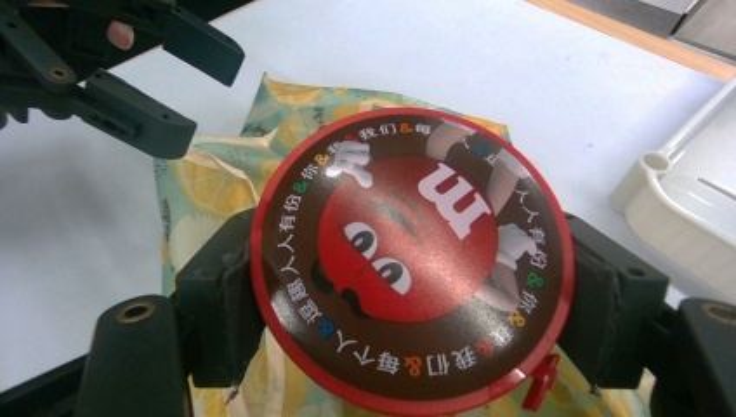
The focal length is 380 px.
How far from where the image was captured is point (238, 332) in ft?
0.237

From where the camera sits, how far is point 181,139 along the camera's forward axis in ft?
0.518

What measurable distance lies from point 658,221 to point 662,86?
0.525 ft

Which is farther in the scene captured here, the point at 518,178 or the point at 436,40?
the point at 436,40

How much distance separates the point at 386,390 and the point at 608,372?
4.3 cm

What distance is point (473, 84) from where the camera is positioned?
312 millimetres

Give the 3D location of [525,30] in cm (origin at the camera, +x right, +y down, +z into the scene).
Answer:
(14.7, -16.5, 34.9)

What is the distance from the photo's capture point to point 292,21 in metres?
0.382

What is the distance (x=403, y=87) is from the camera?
0.315m

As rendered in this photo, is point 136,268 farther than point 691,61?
No

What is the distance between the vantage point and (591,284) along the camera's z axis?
0.074 m

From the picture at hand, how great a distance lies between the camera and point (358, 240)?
0.254ft

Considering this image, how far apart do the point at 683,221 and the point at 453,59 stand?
21.4cm

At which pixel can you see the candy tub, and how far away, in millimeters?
[412, 256], 76 millimeters

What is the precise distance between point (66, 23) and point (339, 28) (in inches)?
9.41

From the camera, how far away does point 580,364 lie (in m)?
0.077

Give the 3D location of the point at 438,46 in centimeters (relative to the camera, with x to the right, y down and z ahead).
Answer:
(6.5, -14.8, 34.3)

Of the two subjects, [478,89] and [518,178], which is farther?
[478,89]
